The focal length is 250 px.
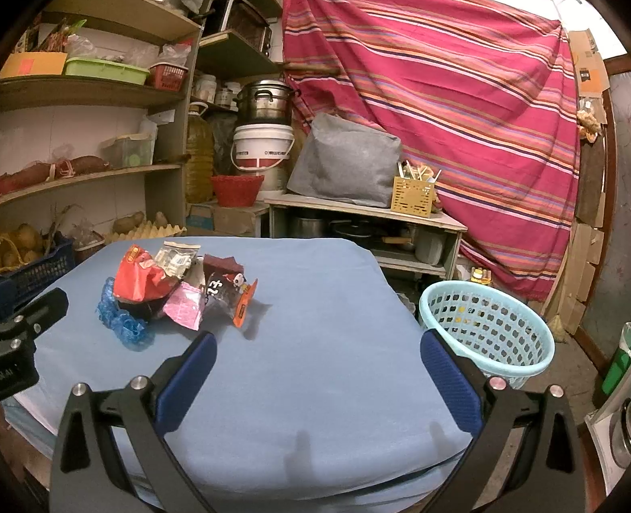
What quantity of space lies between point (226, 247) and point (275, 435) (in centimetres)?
47.7

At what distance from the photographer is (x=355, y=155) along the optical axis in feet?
2.96

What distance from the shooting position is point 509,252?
1072 mm

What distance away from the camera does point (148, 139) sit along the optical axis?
0.69 metres

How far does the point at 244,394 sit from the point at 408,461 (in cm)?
15.7

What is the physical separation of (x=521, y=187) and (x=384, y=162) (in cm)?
83.8

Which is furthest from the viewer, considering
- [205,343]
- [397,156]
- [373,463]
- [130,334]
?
[397,156]

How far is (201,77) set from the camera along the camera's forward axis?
957 millimetres

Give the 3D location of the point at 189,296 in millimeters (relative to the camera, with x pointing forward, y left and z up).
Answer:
(257, 146, -45)

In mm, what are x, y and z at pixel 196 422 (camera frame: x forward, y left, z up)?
(159, 103, -143)

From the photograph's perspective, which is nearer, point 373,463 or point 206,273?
point 373,463

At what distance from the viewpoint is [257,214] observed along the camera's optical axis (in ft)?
2.90

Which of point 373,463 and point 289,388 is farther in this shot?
point 289,388

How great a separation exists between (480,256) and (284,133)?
3.991ft

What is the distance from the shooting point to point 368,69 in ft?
3.17

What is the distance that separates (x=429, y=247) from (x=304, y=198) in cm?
55.2

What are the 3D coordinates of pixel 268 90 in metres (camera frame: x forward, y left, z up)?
(0.945, 0.218, 0.770)

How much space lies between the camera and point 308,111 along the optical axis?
1.19 metres

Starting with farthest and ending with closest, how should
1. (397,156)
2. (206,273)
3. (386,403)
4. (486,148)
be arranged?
(486,148) > (397,156) > (206,273) > (386,403)

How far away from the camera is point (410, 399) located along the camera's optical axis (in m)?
0.20

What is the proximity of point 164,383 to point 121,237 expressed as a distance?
3.241ft

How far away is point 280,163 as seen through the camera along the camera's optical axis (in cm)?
111.8

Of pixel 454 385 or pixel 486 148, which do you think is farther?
pixel 486 148
